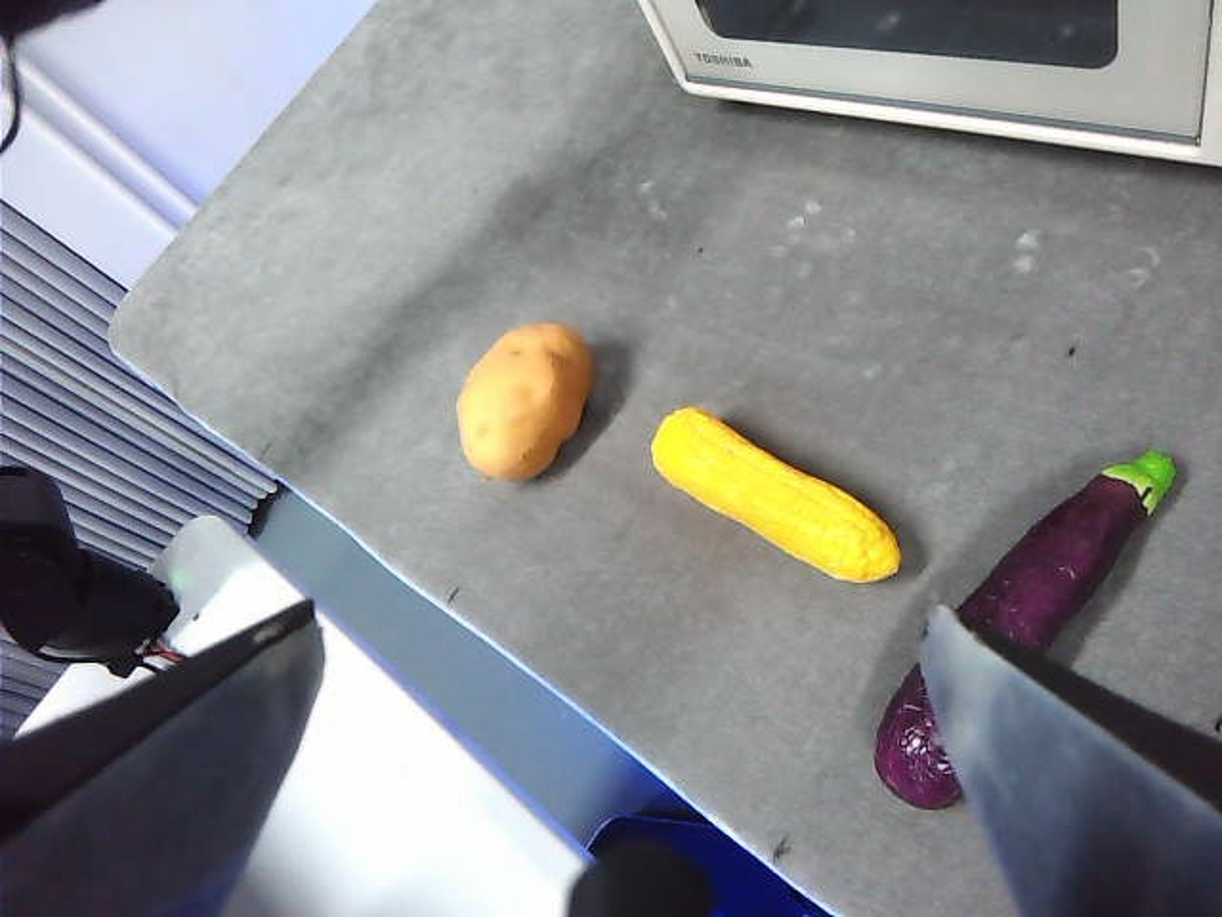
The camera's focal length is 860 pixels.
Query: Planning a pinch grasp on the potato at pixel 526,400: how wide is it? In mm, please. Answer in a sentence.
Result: The breadth of the potato at pixel 526,400 is about 63 mm.
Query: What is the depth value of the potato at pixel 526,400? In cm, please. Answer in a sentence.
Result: Seen from the camera, the potato at pixel 526,400 lies at a depth of 44.5 cm.
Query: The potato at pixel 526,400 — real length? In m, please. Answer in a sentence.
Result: Based on the photo, the length of the potato at pixel 526,400 is estimated at 0.093 m.
